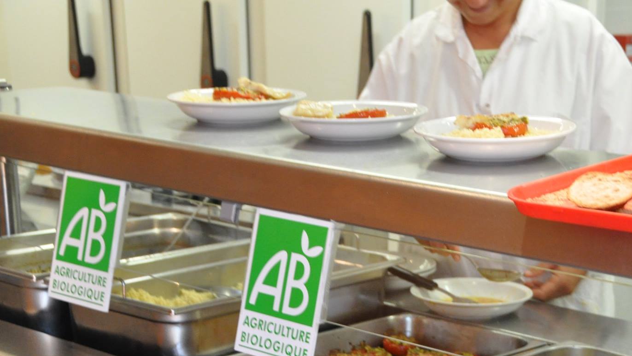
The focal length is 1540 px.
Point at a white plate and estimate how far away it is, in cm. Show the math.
Location: (494, 144)
Opposite edges: (425, 140), (574, 128)
Span in pixels = √((574 - 425)² + (140 - 128)²) = 149 px
Real span ≈ 19.9 cm
Depth = focal length × real span / span in pixels = 1540 × 19.9 / 149 = 205.7 cm
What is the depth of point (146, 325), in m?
2.49
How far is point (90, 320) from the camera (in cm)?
260.8
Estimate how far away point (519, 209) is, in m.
1.79
